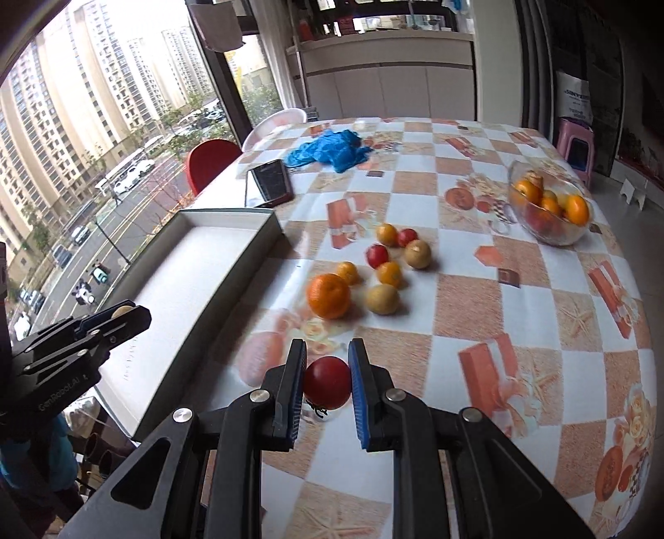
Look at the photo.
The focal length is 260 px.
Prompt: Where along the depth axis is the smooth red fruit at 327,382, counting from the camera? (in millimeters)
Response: Looks like 98 mm.

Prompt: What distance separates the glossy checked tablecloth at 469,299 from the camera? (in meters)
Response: The glossy checked tablecloth at 469,299 sits about 0.198 m away.

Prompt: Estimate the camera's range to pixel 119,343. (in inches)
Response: Around 4.9 in.

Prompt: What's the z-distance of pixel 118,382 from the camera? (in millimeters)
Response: Depth: 213 mm.

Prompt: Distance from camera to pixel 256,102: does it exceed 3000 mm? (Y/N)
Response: N

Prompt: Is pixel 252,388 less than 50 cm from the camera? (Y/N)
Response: Y

